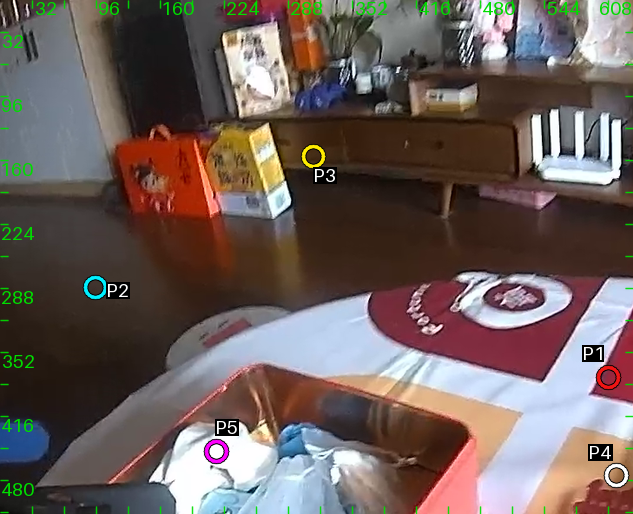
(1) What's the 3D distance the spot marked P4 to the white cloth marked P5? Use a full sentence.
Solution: The Euclidean distance from the spot marked P4 to the white cloth marked P5 measures 0.26 m.
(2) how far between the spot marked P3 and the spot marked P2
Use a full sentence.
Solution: The spot marked P3 and the spot marked P2 sit about 0.86 m from each other.
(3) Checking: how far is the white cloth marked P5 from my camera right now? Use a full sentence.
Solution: The estimated depth of the white cloth marked P5 from the camera is 0.37 m.
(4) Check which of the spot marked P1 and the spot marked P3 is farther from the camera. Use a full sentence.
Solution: Of the spot marked P1 and the spot marked P3, the one sitting further away is the spot marked P3.
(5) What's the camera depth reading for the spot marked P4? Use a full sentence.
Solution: The scene depth at the spot marked P4 is 0.37 m.
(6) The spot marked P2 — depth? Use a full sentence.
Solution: The scene depth at the spot marked P2 is 2.13 m.
